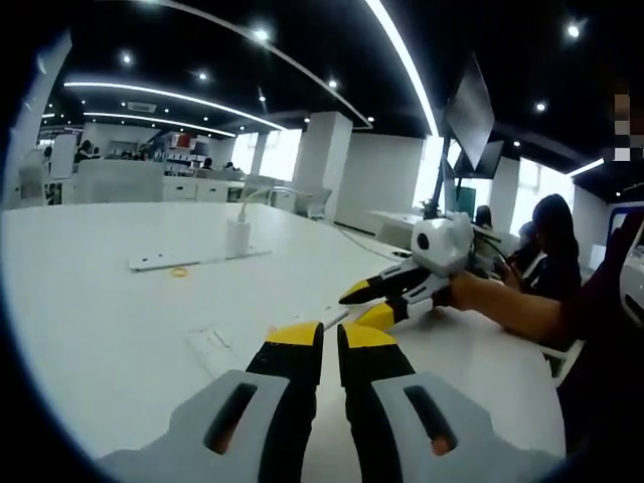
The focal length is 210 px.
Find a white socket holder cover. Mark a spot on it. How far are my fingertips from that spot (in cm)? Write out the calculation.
Where the fingertips would meet: at (323, 318), depth ≈ 12.4 cm
White socket holder cover: at (237, 236), depth ≈ 39.3 cm
Ahead = object depth − fingertip depth = 39.3 − 12.4 = 26.9 cm
Right of the fingertips ≈ -17.3 cm
Down from the fingertips ≈ -4.8 cm
Straight-line distance = √(ahead² + right² + down²) = √(26.9² + (-17.3)² + (-4.8)²) = 32.3 cm
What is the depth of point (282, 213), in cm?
98.8
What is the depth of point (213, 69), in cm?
253.8
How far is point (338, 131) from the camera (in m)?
4.18
